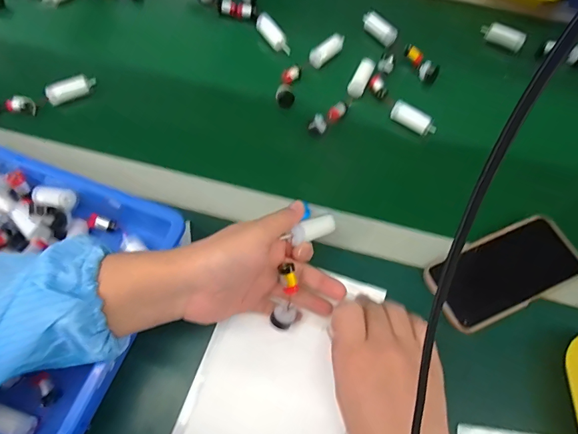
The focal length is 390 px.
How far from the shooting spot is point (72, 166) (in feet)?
1.65

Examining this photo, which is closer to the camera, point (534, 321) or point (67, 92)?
point (534, 321)

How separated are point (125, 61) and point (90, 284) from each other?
0.78 metres

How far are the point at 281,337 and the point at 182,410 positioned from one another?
0.11 m

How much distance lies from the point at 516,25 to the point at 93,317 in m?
0.67

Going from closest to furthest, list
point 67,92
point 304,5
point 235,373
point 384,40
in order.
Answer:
point 235,373 < point 67,92 < point 384,40 < point 304,5

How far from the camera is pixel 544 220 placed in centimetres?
43.5

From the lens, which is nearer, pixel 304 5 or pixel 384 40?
pixel 384 40

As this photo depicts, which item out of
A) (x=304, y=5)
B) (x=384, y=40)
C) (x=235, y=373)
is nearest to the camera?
(x=235, y=373)

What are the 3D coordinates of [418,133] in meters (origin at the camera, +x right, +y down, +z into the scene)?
(0.167, -0.108, 0.500)

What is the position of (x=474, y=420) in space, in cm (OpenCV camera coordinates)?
(17.2, 18.8, 36.0)

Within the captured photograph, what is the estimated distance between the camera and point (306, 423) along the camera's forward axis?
34.7cm

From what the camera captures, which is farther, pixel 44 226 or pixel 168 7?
pixel 168 7

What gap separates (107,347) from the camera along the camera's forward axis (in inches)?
11.08

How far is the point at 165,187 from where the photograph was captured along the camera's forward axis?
0.48m

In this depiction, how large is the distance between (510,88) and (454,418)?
449mm

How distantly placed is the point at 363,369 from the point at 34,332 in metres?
0.23

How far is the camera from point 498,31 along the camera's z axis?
56.5cm

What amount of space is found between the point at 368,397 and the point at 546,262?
0.867ft

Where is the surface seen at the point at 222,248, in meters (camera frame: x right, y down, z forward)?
(-0.050, 0.024, 0.294)

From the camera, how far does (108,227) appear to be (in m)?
0.41

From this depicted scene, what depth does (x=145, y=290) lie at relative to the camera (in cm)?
27.6

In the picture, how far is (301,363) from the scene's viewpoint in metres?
0.36
